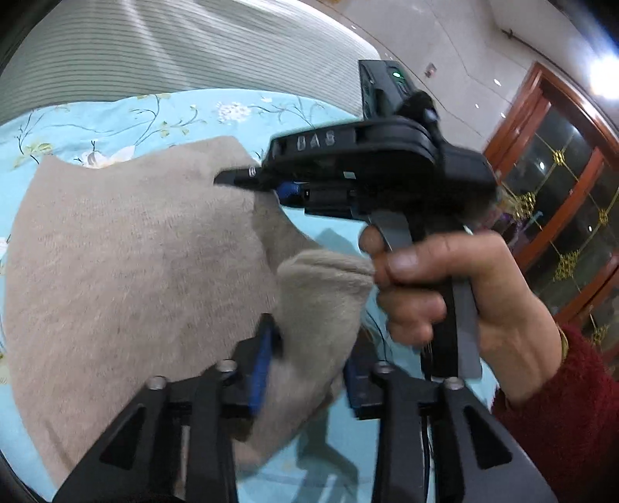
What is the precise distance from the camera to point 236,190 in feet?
0.660

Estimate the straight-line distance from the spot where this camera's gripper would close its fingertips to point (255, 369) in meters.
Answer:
0.054

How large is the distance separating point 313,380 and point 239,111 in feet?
1.397

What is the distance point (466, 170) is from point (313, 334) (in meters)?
0.105

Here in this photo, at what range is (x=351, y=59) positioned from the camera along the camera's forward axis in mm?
503

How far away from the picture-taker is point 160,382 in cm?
6.5

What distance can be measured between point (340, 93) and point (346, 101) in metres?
0.044

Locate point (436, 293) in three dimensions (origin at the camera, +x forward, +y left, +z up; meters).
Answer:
(0.119, -0.073, -0.019)

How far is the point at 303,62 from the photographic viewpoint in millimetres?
442

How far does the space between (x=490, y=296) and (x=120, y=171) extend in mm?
326

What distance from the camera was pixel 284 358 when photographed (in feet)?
0.352

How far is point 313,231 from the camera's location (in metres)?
0.246

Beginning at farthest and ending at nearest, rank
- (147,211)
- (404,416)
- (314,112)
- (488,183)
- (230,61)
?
1. (314,112)
2. (230,61)
3. (147,211)
4. (488,183)
5. (404,416)

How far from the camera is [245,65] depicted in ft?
1.212

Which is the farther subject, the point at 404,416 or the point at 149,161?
the point at 149,161

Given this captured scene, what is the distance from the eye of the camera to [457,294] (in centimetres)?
11.7

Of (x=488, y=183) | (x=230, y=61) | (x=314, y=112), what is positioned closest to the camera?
(x=488, y=183)

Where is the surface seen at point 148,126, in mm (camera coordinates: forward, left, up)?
(234, 214, 180)

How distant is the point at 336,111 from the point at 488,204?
0.607 m

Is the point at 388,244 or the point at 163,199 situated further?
the point at 163,199

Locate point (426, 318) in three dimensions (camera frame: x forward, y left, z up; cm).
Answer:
(11.7, -6.6, -3.3)

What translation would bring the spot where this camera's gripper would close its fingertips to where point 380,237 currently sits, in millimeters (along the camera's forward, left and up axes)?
(5, -44, 47)

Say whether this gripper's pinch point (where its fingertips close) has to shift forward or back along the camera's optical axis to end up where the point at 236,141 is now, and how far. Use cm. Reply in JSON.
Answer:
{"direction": "forward", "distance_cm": 14.1}

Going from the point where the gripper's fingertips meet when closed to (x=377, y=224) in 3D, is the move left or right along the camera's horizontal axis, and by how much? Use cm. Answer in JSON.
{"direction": "right", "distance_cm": 4.2}

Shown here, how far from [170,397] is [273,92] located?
1.928 ft

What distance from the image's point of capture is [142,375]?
4.00 inches

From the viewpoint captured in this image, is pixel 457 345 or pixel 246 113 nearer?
pixel 457 345
